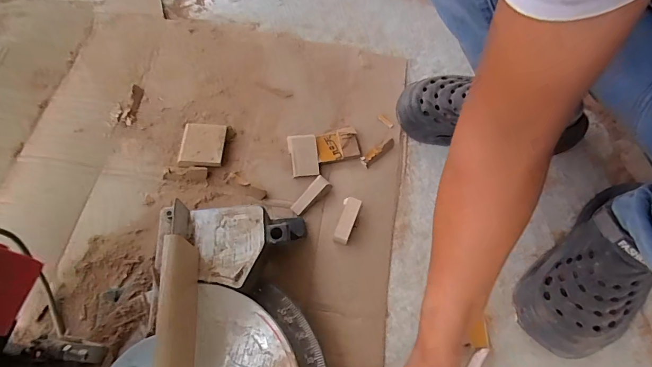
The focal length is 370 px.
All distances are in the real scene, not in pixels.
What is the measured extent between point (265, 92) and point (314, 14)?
0.20 metres

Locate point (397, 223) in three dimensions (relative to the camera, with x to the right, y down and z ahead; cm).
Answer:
(10.9, 6.0, 56.3)

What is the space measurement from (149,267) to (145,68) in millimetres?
357

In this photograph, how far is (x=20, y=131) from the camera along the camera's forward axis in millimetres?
575

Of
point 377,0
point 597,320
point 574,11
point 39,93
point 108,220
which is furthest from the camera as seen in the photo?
point 377,0

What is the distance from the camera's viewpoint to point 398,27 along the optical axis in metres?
0.72

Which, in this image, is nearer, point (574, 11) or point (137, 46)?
point (574, 11)

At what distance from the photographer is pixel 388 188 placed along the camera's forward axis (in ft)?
1.91

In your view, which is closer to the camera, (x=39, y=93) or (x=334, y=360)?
(x=334, y=360)

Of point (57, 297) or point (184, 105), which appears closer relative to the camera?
point (57, 297)

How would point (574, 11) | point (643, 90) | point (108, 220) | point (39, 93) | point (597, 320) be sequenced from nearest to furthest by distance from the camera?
point (574, 11) → point (643, 90) → point (597, 320) → point (108, 220) → point (39, 93)

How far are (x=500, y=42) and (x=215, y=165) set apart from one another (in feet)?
1.40

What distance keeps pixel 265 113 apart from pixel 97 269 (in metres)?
0.33

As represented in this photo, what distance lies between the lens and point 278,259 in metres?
0.51

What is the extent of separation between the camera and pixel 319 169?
0.59 meters

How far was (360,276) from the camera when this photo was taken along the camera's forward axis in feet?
1.71

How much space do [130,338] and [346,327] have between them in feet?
0.84

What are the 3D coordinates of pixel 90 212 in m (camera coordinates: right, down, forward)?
(-0.338, 0.042, 0.535)

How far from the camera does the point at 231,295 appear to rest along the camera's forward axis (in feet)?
1.42

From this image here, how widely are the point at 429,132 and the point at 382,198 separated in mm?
135

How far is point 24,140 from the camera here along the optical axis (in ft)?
1.88

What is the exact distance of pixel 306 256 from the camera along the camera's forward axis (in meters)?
0.52

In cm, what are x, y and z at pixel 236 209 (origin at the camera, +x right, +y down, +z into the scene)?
(-11.4, 3.3, 47.5)
